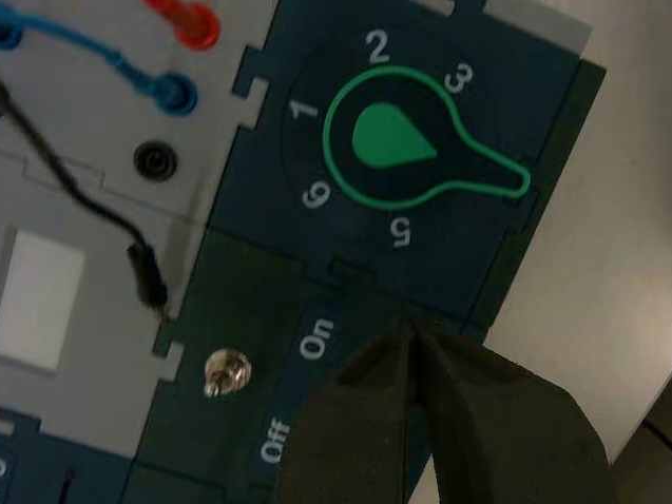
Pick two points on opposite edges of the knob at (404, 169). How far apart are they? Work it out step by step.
Physical size: about 3.8 cm
Endpoints: (368, 206), (458, 116)
Size in pixels = sqrt((458 - 368)^2 + (206 - 116)^2) = 127 px
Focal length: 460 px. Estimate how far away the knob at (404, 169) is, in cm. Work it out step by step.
Distance from the camera = focal length * physical size / size in pixels = 460 * 3.8 / 127 = 13.8 cm
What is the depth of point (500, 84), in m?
0.153
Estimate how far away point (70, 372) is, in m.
0.171
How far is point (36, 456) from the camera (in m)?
0.177
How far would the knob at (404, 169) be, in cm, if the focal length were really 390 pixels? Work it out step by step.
Distance from the camera = focal length * physical size / size in pixels = 390 * 3.8 / 127 = 11.7 cm
